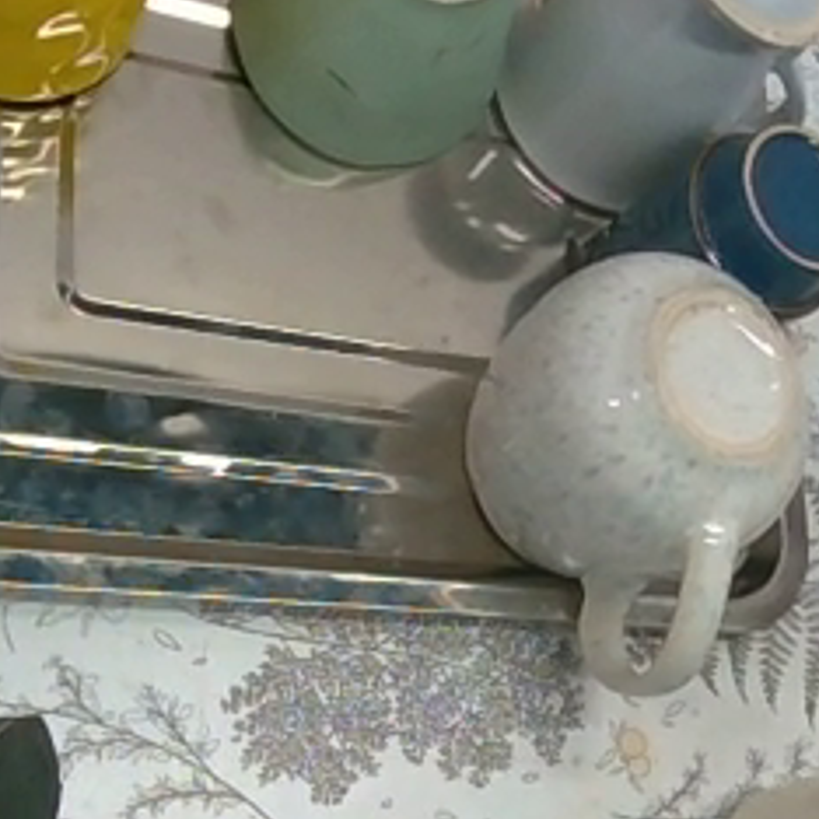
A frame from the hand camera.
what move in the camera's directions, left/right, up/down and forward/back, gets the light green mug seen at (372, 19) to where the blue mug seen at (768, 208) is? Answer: 12.1 centimetres to the right, 5.3 centimetres down, 1.4 centimetres forward
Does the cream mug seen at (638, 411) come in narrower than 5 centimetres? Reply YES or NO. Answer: NO
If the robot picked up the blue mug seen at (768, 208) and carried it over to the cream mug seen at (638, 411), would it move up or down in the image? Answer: down
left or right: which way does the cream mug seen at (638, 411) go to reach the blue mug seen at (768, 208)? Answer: right
